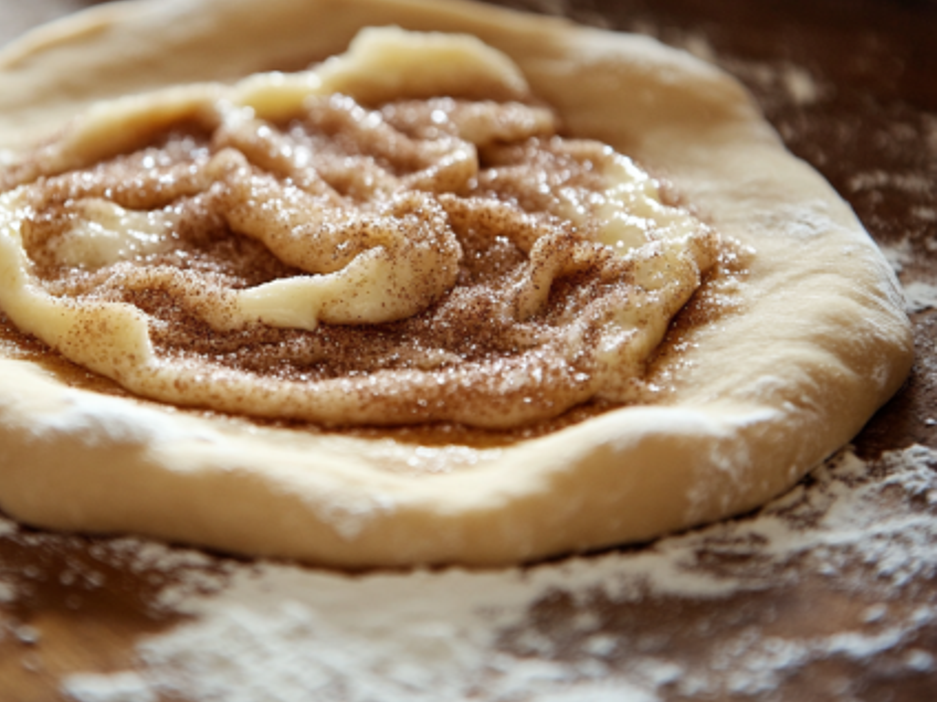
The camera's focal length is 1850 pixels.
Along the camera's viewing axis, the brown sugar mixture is 0.316 m out.
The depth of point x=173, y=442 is 0.291 m.
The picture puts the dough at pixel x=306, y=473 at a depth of 0.287 m.
